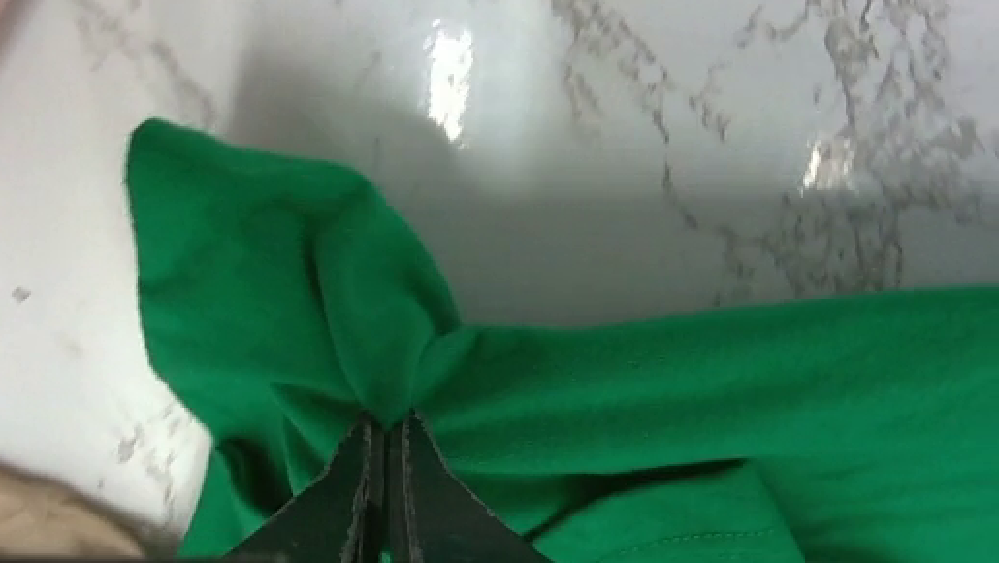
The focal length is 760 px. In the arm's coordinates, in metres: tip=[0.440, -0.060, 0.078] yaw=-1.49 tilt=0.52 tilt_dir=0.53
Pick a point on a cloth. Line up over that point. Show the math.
Cloth: at (297, 309)
Where the gripper would land: (405, 395)
Gap right in the picture ≈ -0.027 m
Gap up in the picture ≈ 0.014 m
Picture right, in the arm's axes = (cos(yaw), sin(yaw)) = (cos(-1.49), sin(-1.49)) = (0.081, -0.997)
Picture up, in the arm's axes = (-sin(yaw), cos(yaw)) = (0.997, 0.081)
Move = gap right × picture right + gap up × picture up = -0.027 × (0.081, -0.997) + 0.014 × (0.997, 0.081) = (0.012, 0.028) m
Goal = tip + move = (0.440, -0.060) + (0.012, 0.028) = (0.452, -0.032) m
Distance to move = √(0.012² + 0.028²) = 0.030 m
Lined up before the move (within 0.02 m)? 0.030 ≥ 0.02, so no
